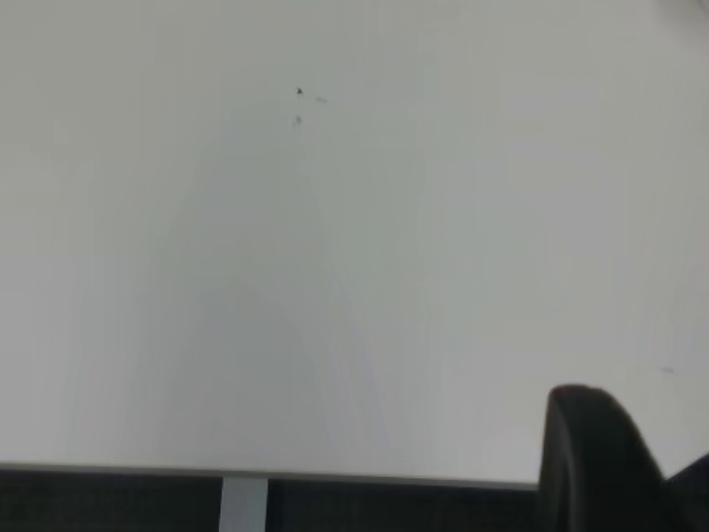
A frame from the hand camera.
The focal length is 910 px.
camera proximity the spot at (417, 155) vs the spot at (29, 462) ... The spot at (29, 462).
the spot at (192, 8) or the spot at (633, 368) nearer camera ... The spot at (633, 368).
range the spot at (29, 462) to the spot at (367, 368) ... 18.0 cm.
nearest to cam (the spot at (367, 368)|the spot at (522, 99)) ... The spot at (367, 368).
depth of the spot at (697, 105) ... 56.3 cm.
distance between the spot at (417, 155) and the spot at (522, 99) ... 7.7 cm.
